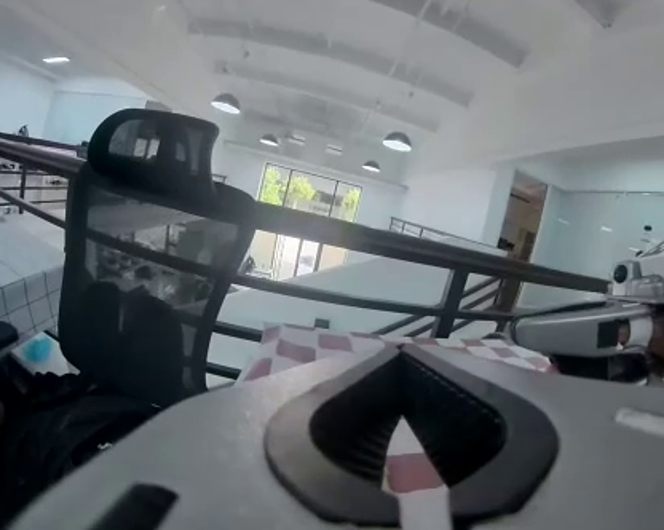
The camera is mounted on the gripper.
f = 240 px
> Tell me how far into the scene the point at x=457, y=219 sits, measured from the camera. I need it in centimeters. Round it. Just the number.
388
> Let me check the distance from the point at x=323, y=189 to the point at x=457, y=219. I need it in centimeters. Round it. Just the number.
318
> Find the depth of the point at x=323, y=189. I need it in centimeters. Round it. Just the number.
561
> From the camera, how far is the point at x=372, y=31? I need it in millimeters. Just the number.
2530
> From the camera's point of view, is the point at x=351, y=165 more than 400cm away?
Yes
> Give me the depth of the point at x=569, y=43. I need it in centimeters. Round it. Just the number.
121
